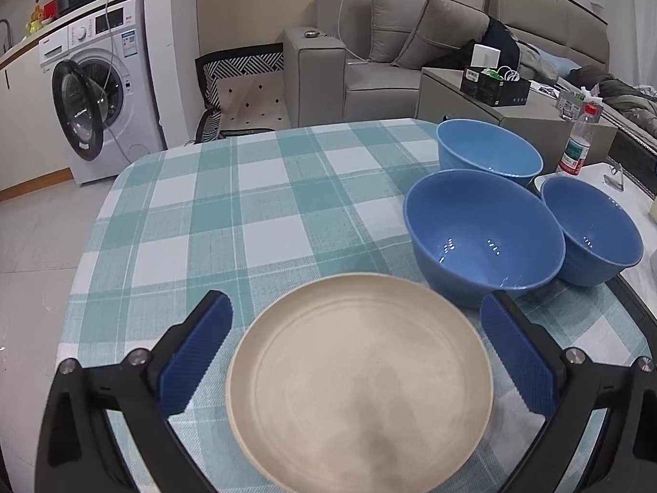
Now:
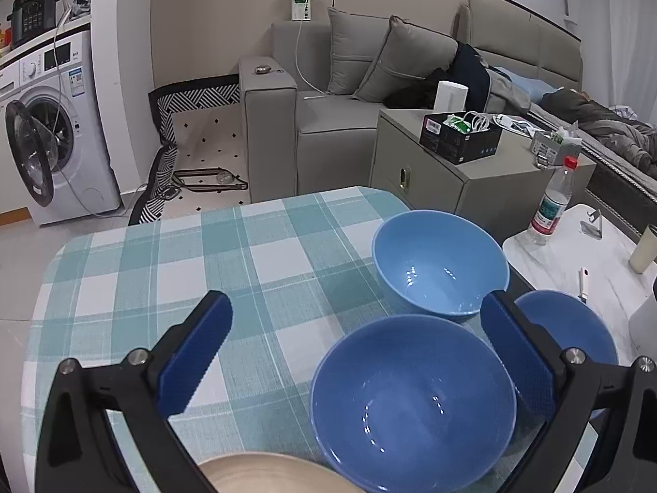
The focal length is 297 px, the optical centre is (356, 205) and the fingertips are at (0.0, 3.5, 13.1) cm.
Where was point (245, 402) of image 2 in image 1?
[328, 255]
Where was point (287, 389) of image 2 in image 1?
[366, 244]
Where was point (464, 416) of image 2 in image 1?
[515, 251]
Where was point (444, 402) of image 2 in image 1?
[498, 249]
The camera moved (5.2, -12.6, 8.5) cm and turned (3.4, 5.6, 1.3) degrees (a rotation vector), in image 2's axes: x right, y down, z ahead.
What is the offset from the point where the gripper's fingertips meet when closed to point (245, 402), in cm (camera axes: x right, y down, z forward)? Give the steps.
Match in image 1: (328, 255)
Lens distortion: too large to triangulate
Depth by eye ≈ 24.2 cm
Right of the camera ≈ -11.5 cm
Down from the camera ≈ 20.4 cm
Offset = (right, down, depth) - fingertips = (-11.5, 20.4, 24.2) - (0.0, 3.5, 13.1) = (-11.5, 16.9, 11.1) cm
Would the fingertips close on that exact spot? no
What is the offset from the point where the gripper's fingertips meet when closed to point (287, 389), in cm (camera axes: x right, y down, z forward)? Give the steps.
Match in image 1: (366, 244)
Lens distortion: too large to triangulate
Depth by eye ≈ 26.3 cm
Right of the camera ≈ -7.3 cm
Down from the camera ≈ 19.3 cm
Offset = (right, down, depth) - fingertips = (-7.3, 19.3, 26.3) - (0.0, 3.5, 13.1) = (-7.3, 15.8, 13.2) cm
Would the fingertips close on that exact spot? no
